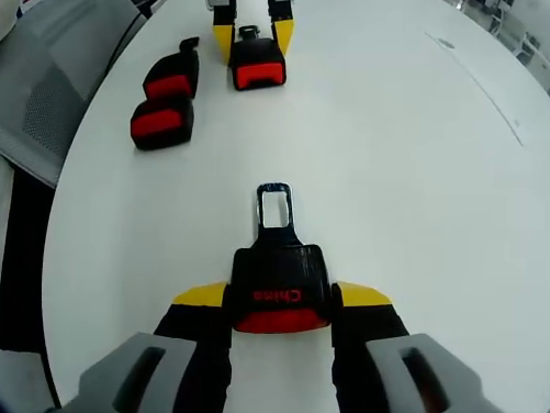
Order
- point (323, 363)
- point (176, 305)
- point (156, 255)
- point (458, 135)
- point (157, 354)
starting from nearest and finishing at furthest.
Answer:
point (157, 354) → point (176, 305) → point (323, 363) → point (156, 255) → point (458, 135)

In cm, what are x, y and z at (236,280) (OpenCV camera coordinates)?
(-1.9, 3.7, 11.2)

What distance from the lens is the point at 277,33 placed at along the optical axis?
19.3cm

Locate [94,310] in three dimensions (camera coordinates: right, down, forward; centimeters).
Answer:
(-12.3, 7.6, 11.4)

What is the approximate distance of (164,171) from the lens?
16.2cm

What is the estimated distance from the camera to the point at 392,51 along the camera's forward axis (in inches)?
9.55

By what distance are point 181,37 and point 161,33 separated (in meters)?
0.07

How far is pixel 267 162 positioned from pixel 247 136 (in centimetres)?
3.0

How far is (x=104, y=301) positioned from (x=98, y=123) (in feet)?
0.63

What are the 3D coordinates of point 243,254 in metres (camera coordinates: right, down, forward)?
(-0.017, 0.026, 0.123)

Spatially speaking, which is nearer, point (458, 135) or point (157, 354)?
point (157, 354)

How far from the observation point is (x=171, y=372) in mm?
47

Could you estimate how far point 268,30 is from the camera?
0.26 m

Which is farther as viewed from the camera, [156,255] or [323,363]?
[156,255]

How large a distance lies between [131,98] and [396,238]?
0.29m

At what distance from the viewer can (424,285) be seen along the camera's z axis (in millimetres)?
126

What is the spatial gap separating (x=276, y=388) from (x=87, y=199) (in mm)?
199

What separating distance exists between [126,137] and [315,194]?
6.96 inches

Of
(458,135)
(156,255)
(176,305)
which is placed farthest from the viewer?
(458,135)

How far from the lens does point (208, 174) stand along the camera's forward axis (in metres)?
0.16

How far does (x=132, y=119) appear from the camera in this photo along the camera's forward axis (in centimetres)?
15.1

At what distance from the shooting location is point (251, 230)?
143mm

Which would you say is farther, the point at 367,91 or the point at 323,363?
the point at 367,91
